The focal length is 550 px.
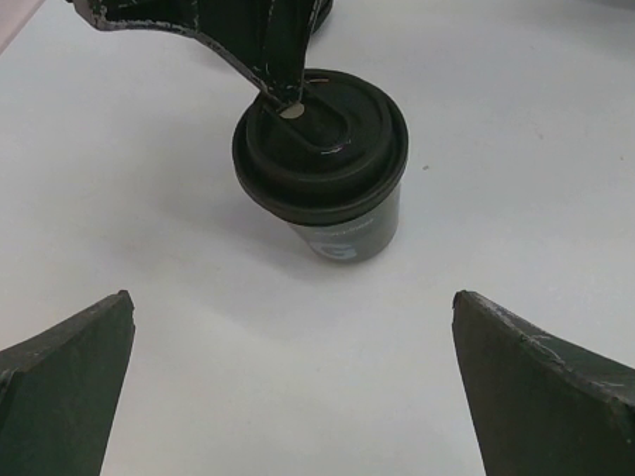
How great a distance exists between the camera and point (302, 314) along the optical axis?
1.196ft

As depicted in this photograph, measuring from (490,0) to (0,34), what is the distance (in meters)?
0.483

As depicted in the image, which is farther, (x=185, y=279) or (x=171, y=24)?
(x=185, y=279)

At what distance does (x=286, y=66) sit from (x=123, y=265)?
230 millimetres

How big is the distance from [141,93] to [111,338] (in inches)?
15.56

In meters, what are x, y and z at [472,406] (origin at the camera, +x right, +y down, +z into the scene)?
(0.038, 0.042, 0.137)

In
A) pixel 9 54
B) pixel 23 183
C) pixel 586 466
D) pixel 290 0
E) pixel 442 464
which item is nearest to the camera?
pixel 586 466

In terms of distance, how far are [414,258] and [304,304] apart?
79 mm

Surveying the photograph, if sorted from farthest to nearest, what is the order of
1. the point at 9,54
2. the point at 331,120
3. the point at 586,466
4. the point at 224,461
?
the point at 9,54 > the point at 224,461 > the point at 331,120 > the point at 586,466

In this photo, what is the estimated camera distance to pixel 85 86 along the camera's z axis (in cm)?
50.0

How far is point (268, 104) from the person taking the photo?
27.2 cm

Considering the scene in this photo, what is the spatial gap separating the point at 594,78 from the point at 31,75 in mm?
492

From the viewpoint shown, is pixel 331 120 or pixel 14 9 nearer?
pixel 331 120

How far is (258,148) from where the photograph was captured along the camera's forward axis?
0.277 meters

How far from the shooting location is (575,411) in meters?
0.087

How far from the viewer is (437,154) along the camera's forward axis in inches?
15.45

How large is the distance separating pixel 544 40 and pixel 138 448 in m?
0.406

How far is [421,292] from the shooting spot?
1.161 ft

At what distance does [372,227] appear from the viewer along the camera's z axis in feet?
1.008

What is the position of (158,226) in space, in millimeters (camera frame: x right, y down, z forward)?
(-122, -9, 418)

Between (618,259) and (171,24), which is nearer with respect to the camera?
(171,24)

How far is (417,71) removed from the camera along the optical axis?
16.76 inches

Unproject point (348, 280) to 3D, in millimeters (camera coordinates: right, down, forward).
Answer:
(20, 29, 368)
